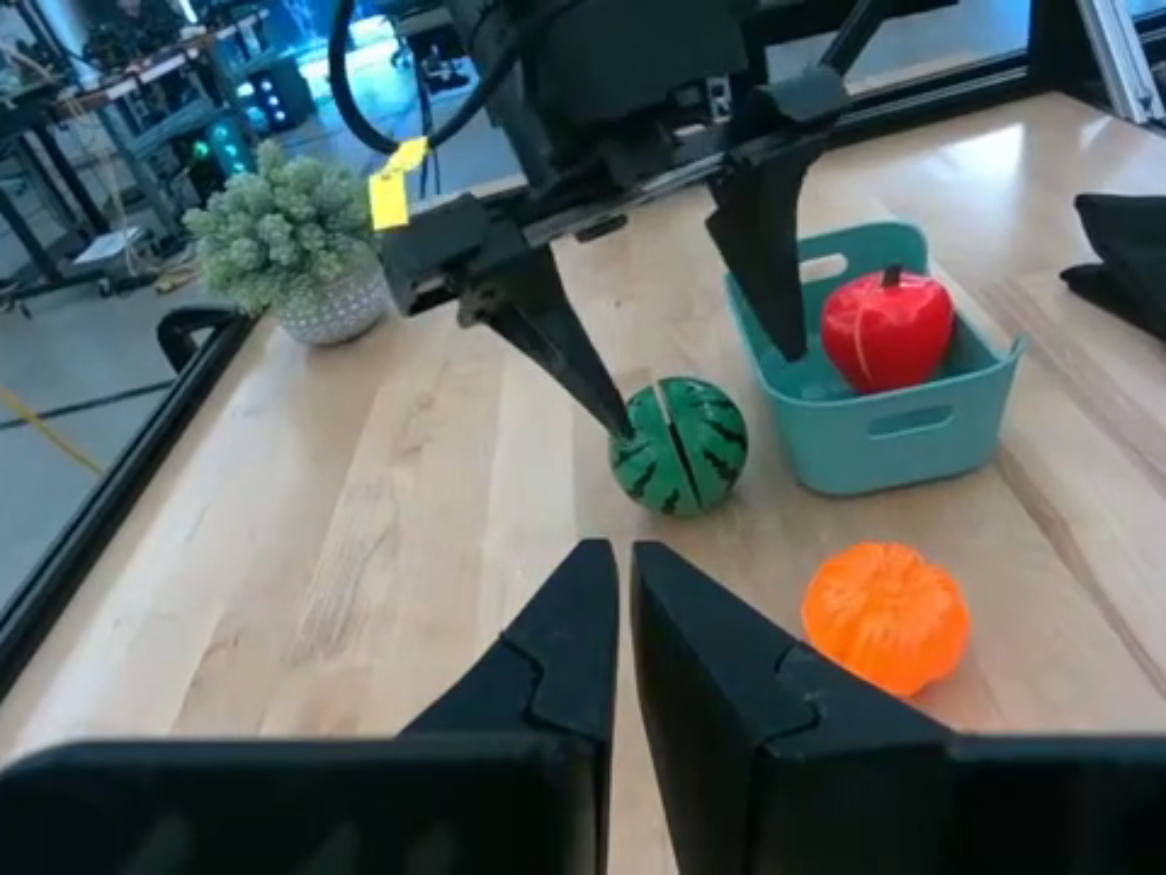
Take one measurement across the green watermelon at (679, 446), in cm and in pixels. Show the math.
True span ≈ 6.0 cm
Edges: (651, 508), (708, 385)
Apparent span = sqrt((708 - 651)^2 + (508 - 385)^2) = 136 px
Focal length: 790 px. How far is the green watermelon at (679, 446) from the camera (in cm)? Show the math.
Distance from the camera = focal length * true span / apparent span = 790 * 6.0 / 136 = 34.9 cm
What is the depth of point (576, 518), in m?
0.387
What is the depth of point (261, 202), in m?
0.564
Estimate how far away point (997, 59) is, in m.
0.694
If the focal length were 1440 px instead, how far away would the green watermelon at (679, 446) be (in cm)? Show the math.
Distance from the camera = focal length * true span / apparent span = 1440 * 6.0 / 136 = 63.5 cm
